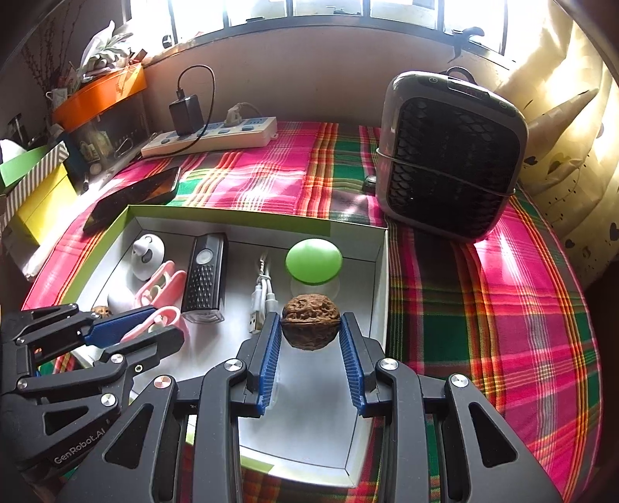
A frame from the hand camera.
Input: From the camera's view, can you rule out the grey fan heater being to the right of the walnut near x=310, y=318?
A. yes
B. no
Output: B.
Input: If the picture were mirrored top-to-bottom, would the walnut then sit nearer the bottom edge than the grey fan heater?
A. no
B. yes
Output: A.
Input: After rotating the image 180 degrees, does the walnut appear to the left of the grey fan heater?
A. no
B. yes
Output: A.
